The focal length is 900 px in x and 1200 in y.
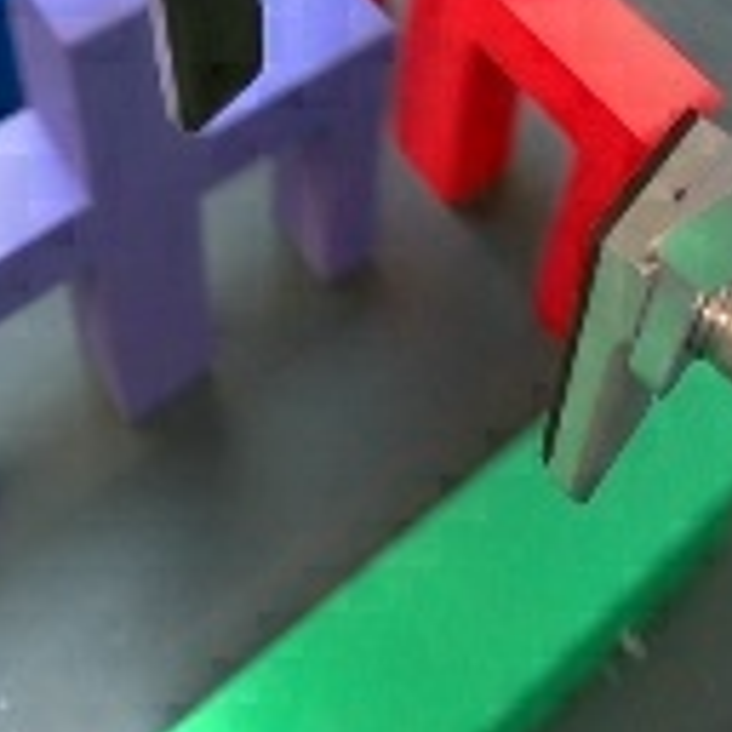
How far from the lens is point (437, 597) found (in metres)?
0.199

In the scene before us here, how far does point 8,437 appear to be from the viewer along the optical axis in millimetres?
254

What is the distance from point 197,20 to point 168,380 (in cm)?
11.4

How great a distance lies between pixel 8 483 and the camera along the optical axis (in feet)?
0.808

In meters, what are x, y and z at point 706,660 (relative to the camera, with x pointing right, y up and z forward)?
(0.091, -0.059, 0.238)

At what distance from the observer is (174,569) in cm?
23.8

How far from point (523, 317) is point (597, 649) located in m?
0.097

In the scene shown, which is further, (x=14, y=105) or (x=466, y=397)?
(x=14, y=105)

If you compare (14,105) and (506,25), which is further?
(14,105)

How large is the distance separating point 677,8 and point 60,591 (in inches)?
11.09

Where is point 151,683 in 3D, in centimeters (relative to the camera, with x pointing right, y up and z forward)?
(-5.5, -6.1, 22.2)

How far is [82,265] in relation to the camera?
0.216 m

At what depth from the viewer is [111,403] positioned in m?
0.262

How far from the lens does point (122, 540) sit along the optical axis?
0.790ft

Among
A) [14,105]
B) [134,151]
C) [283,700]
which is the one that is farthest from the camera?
[14,105]

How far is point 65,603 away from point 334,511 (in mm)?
75

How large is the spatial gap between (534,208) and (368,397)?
0.288ft

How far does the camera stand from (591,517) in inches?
8.40

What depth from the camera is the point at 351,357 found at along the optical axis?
27.8cm

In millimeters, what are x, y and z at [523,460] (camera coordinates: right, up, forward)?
(38, -18, 220)

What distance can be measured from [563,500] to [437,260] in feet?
0.334

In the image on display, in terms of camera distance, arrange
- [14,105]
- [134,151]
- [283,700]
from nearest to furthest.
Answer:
1. [283,700]
2. [134,151]
3. [14,105]

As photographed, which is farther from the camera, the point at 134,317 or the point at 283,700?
the point at 134,317
